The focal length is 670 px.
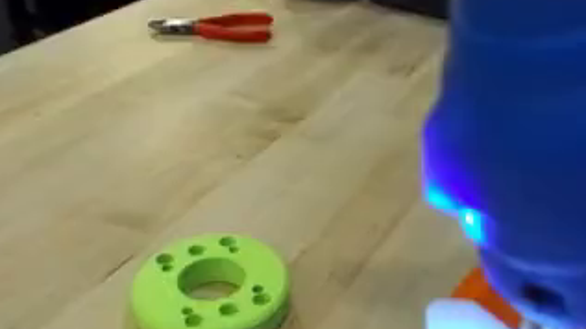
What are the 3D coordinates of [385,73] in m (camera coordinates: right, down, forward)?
(0.095, -0.093, 0.692)

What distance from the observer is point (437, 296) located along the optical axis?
1.330ft

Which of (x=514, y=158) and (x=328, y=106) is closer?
(x=514, y=158)

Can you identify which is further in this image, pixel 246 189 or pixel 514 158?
pixel 246 189

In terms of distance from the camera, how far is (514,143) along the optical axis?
10.1 cm

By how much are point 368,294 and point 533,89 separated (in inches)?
12.81

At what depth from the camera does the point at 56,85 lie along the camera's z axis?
0.66m

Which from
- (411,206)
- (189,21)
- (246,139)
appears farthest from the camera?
(189,21)

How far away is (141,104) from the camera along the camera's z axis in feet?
2.07

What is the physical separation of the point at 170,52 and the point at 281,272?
0.40 meters

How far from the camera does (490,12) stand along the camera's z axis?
0.325 ft

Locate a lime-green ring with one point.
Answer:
(209, 291)

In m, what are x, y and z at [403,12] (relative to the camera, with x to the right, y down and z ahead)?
(0.140, -0.190, 0.851)

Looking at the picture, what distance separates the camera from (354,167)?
537 mm

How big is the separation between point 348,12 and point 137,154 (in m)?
0.39

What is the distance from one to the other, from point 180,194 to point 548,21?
0.43 meters

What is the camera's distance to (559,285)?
0.12 metres

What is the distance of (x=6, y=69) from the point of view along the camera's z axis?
0.69 meters
